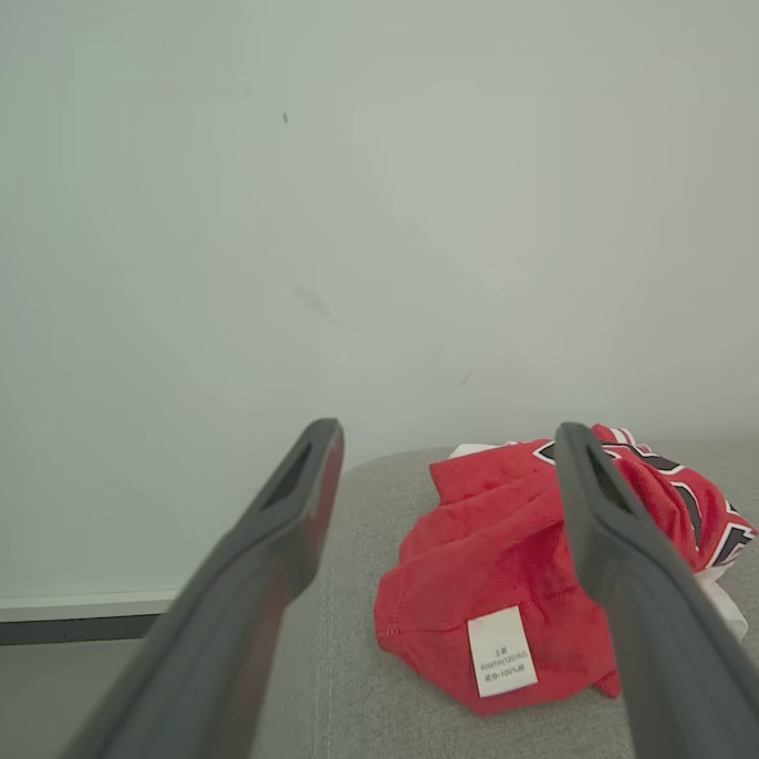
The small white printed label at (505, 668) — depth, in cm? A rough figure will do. The depth is 23cm.
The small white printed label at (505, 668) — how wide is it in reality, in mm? It's about 25mm across.
